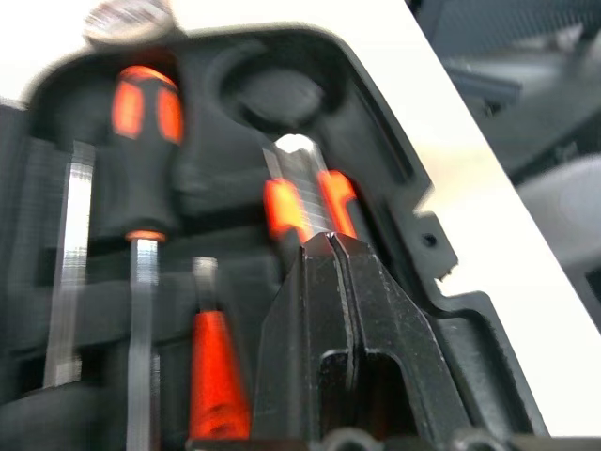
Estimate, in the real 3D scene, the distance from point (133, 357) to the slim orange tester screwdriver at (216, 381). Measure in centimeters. about 2.5 centimeters
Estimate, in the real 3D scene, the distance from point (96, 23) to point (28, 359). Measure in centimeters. about 17.4 centimeters
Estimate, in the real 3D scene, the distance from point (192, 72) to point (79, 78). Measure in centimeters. about 5.1 centimeters
